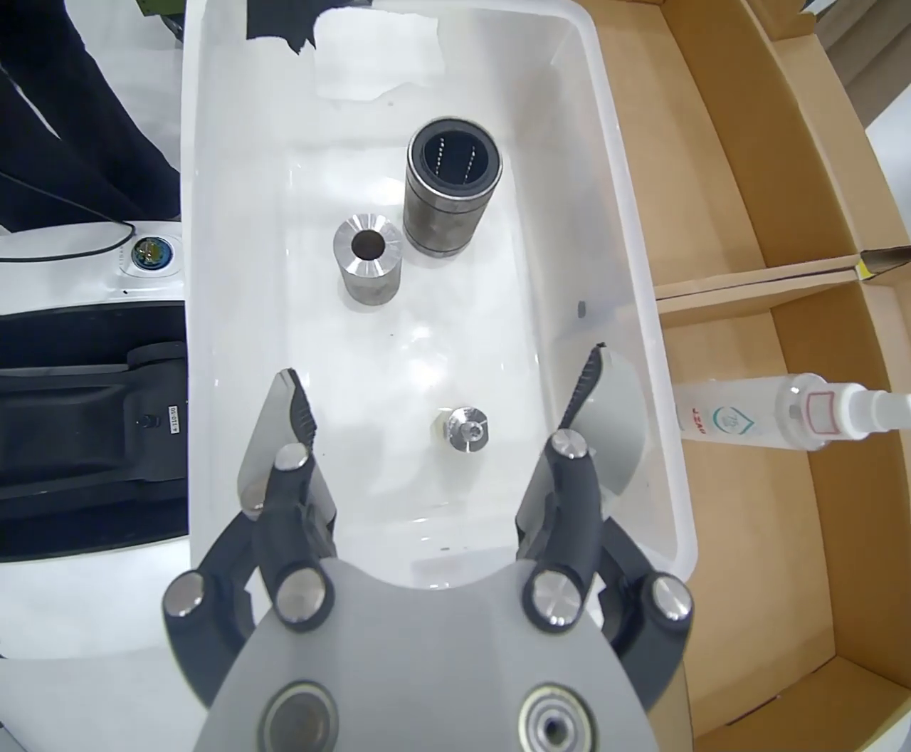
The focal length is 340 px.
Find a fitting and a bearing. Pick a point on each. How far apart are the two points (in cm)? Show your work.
Fitting: pixel (463, 428), depth ≈ 19.5 cm
Bearing: pixel (447, 193), depth ≈ 17.6 cm
Gap in the image plane ≈ 12.6 cm
Depth gap = 19.5 − 17.6 = 1.9 cm
Distance = √(gap in the image plane² + depth gap²) = √(12.6² + 1.9²) = 12.7 cm
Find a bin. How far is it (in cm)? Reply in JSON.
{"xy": [619, 213], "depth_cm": 16.0}
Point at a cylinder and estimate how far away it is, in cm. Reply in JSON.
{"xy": [369, 258], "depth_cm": 19.8}
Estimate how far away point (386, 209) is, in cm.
24.4
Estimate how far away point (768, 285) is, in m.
0.197
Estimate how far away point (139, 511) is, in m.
0.482
